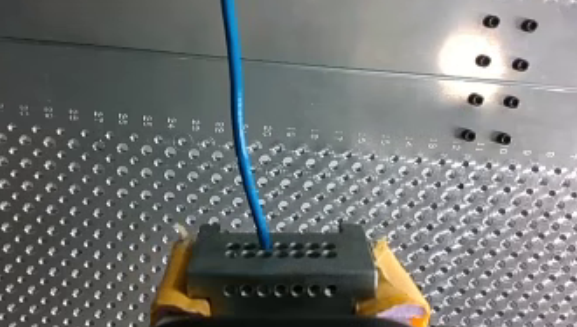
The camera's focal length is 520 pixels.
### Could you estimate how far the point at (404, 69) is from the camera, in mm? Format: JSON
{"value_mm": 431}

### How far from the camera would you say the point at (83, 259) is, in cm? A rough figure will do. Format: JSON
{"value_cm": 47}

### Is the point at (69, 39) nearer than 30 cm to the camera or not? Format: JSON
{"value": false}

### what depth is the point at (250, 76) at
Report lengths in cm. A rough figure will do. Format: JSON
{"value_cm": 43}

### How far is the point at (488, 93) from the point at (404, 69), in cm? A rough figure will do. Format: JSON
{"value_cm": 7}

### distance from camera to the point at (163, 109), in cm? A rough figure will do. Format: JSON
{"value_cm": 43}

